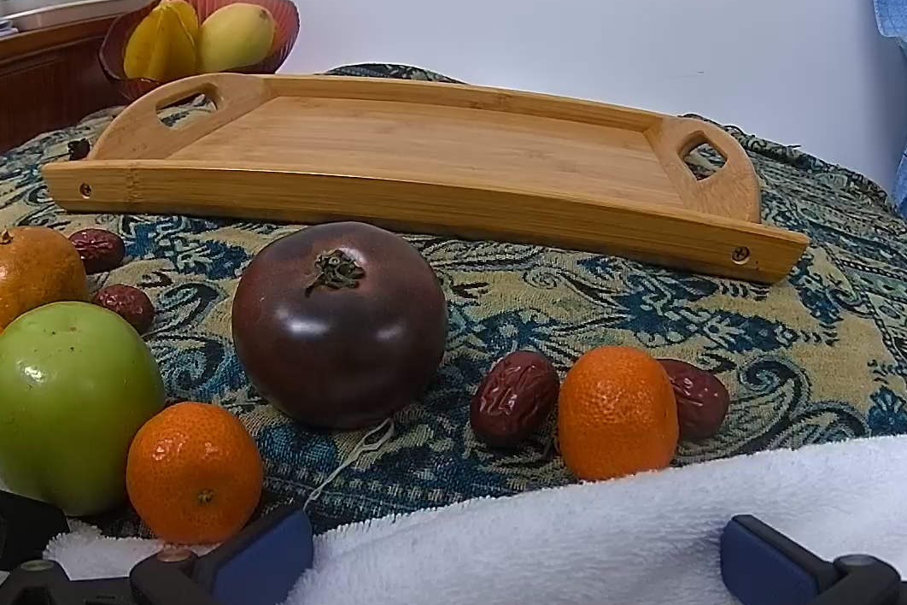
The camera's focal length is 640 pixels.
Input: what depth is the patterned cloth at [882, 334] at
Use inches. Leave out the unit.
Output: 10.5
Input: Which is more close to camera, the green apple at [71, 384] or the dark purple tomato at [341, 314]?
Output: green apple
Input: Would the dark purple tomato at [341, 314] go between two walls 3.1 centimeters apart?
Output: no
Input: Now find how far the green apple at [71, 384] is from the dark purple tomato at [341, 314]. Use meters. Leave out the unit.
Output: 0.076
